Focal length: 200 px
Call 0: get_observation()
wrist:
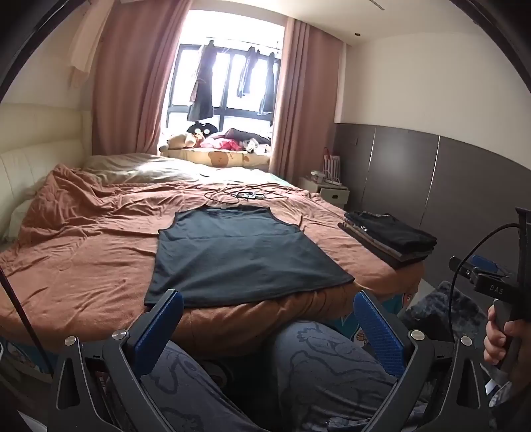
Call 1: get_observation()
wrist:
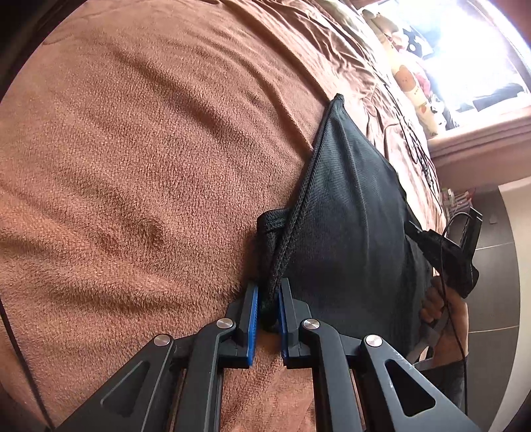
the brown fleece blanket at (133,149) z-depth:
0.08 m
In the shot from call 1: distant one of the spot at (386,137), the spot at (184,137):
The spot at (386,137)
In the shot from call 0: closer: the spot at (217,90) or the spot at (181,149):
The spot at (181,149)
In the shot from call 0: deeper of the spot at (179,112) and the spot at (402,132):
The spot at (179,112)
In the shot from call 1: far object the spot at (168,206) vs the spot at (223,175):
The spot at (223,175)
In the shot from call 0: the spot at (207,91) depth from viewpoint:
1.69 m
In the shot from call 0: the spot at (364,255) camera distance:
0.64 m
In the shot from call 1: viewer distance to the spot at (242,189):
0.12 m
